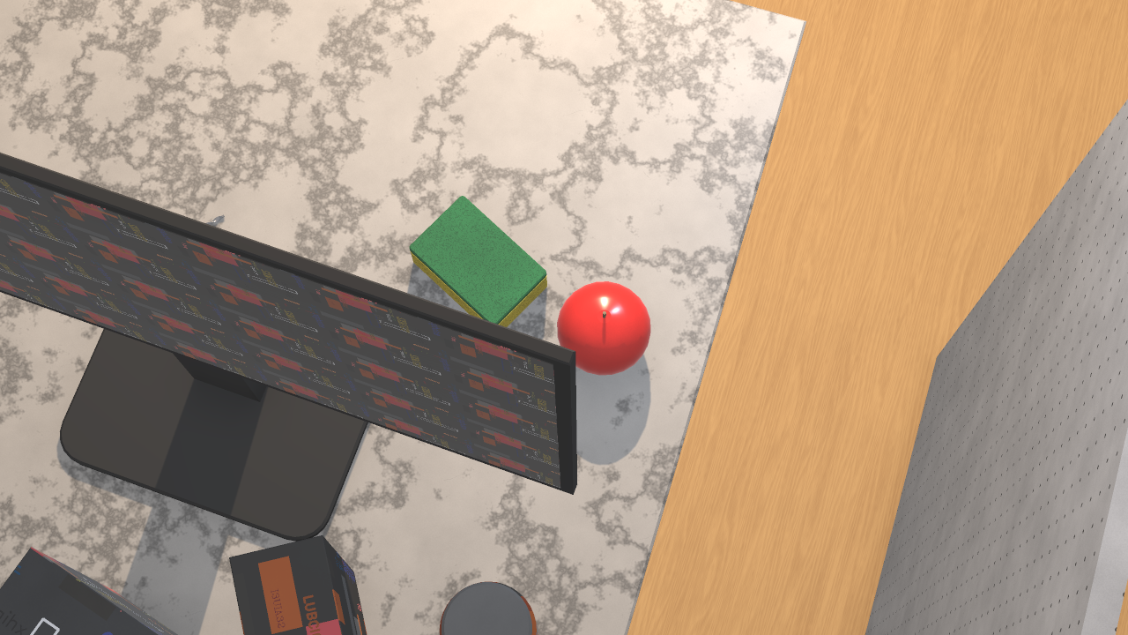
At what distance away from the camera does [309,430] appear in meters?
1.39

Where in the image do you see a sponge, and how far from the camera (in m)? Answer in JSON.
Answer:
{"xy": [478, 265], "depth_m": 1.397}

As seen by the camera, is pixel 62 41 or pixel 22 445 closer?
pixel 22 445

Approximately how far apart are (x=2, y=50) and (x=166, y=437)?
360mm

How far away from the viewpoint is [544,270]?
4.579ft

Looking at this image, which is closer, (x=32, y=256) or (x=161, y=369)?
(x=32, y=256)

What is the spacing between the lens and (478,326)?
2.967 feet

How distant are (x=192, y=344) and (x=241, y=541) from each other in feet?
0.75

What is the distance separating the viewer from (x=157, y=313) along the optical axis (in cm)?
114.8

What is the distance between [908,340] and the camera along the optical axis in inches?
89.50

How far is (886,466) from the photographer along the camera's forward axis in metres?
2.23

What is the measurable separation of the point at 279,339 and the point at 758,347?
125.2 centimetres

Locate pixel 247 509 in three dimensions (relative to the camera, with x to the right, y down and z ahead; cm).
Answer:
(-23.9, 14.5, 137.3)

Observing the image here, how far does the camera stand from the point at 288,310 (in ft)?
3.30

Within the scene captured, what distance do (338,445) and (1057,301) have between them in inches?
24.06

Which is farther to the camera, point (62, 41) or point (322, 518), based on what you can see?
point (62, 41)

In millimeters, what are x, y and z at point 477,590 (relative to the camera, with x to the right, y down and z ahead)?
(-59, 186, 1242)

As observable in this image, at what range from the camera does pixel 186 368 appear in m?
1.37
